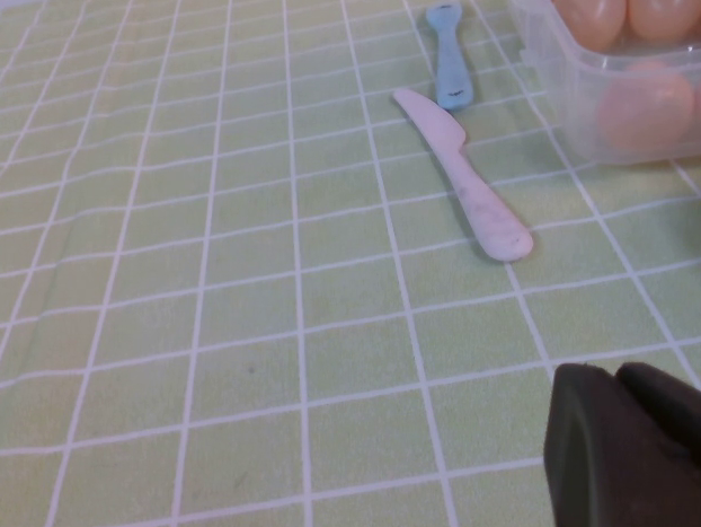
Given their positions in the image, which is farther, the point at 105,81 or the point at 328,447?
the point at 105,81

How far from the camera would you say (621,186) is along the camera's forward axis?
352 millimetres

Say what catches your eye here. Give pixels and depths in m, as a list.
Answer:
- blue fork [447,53]: 0.483 m
- pink knife [466,194]: 0.362 m
- green checked counter [213,331]: 0.332 m

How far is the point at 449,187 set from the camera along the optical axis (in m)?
0.378

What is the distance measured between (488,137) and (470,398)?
189 millimetres

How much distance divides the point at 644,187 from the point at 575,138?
4.5cm

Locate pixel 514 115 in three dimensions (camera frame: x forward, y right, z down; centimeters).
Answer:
(42.0, 10.0, -9.0)

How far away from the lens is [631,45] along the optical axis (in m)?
0.440

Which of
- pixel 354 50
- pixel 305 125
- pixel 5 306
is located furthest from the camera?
pixel 354 50

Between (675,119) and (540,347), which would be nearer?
(540,347)

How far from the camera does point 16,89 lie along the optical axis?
0.593m

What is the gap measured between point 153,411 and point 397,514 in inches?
4.72

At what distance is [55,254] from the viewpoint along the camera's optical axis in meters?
0.405

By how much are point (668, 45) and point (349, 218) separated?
23.7 cm

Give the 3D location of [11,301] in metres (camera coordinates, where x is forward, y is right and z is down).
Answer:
(0.382, -0.187, 0.021)

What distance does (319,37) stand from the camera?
0.555 m

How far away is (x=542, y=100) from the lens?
16.80 inches

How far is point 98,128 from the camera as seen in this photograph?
0.511 metres
